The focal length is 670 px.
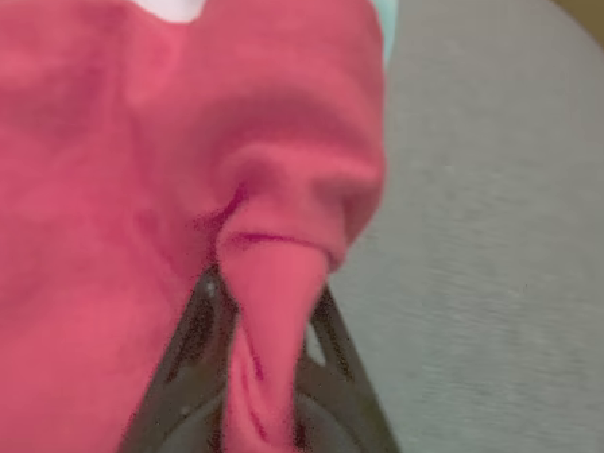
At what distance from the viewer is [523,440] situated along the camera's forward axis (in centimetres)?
21.2

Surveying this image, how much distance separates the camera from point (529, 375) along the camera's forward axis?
22.5 cm

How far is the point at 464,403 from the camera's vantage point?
8.07 inches

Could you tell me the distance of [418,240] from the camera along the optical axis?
0.222 m

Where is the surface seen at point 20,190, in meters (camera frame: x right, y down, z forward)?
(-0.065, -0.008, 0.149)

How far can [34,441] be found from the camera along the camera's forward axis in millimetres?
131

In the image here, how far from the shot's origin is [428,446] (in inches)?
7.54

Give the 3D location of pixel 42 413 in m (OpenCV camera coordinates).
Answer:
(-0.054, 0.039, 0.134)

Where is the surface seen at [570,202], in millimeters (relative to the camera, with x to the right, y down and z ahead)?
(108, -9, 279)

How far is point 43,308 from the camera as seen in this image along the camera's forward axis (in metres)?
0.143

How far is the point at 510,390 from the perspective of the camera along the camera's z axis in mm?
217

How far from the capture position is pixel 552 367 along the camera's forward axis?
9.12 inches
